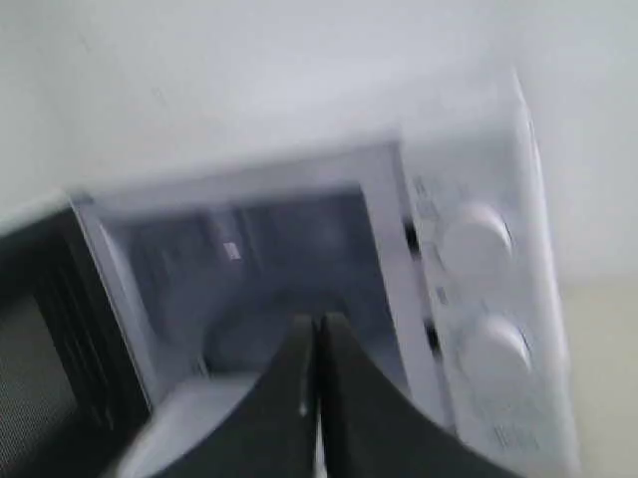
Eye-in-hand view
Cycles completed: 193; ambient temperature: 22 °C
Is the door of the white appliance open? Yes, it is open.
Depth reading at the surface at (457,328)? A rough figure will do. 36 cm, roughly.
The surface at (614,203) — depth? A rough figure will do. 61 cm from the camera.
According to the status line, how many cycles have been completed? 193 cycles
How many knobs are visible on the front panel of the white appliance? There are two knobs visible.
I'd like the distance from the camera to the spot located at (190,429). A rough figure will do. It's 45 cm away.
Who's closer to the camera, the surface at (104,239) or the surface at (73,93)? the surface at (104,239)
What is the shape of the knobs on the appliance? The knobs are round.
